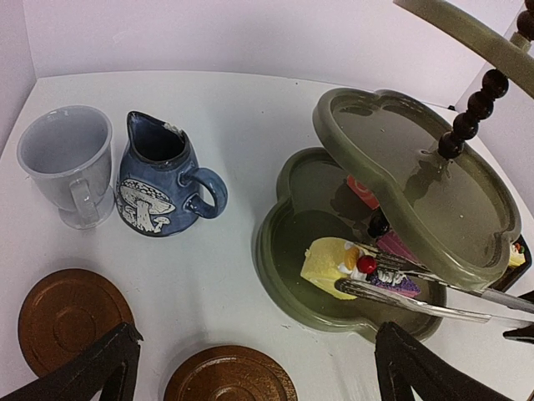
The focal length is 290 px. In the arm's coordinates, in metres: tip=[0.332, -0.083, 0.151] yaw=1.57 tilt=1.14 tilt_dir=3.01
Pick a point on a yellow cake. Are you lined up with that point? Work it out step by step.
Yellow cake: pixel (327, 258)
Going straight down, the gripper lands at: (213, 368)
Error right in the picture ≈ 0.089 m
Error up in the picture ≈ 0.093 m
Picture right, in the arm's axes = (cos(yaw), sin(yaw)) = (cos(1.57), sin(1.57)) = (0.001, 1.000)
Picture up, in the arm's axes = (-sin(yaw), cos(yaw)) = (-1.000, 0.001)
Move = error right * picture right + error up * picture up = 0.089 * (0.001, 1.000) + 0.093 * (-1.000, 0.001) = (-0.093, 0.089) m
New position = tip + move = (0.332, -0.083) + (-0.093, 0.089) = (0.239, 0.006) m
Distance to move = sqrt((-0.093)^2 + 0.089^2) = 0.129 m
Lined up (within 0.02 m)? 0.129 >= 0.02, so no
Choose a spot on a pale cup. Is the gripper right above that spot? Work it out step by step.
Pale cup: pixel (68, 159)
Going straight down, the gripper lands at: (213, 368)
Error right in the picture ≈ -0.167 m
Error up in the picture ≈ 0.158 m
Picture right, in the arm's axes = (cos(yaw), sin(yaw)) = (cos(1.57), sin(1.57)) = (0.001, 1.000)
Picture up, in the arm's axes = (-sin(yaw), cos(yaw)) = (-1.000, 0.001)
Move = error right * picture right + error up * picture up = -0.167 * (0.001, 1.000) + 0.158 * (-1.000, 0.001) = (-0.158, -0.167) m
New position = tip + move = (0.332, -0.083) + (-0.158, -0.167) = (0.174, -0.250) m
Distance to move = sqrt((-0.158)^2 + (-0.167)^2) = 0.230 m
Lined up (within 0.02 m)? 0.230 >= 0.02, so no
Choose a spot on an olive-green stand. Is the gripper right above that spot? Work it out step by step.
Olive-green stand: pixel (400, 167)
Going straight down, the gripper lands at: (213, 368)
Error right in the picture ≈ 0.125 m
Error up in the picture ≈ 0.135 m
Picture right, in the arm's axes = (cos(yaw), sin(yaw)) = (cos(1.57), sin(1.57)) = (0.001, 1.000)
Picture up, in the arm's axes = (-sin(yaw), cos(yaw)) = (-1.000, 0.001)
Move = error right * picture right + error up * picture up = 0.125 * (0.001, 1.000) + 0.135 * (-1.000, 0.001) = (-0.135, 0.125) m
New position = tip + move = (0.332, -0.083) + (-0.135, 0.125) = (0.197, 0.042) m
Distance to move = sqrt((-0.135)^2 + 0.125^2) = 0.184 m
Lined up (within 0.02 m)? 0.184 >= 0.02, so no
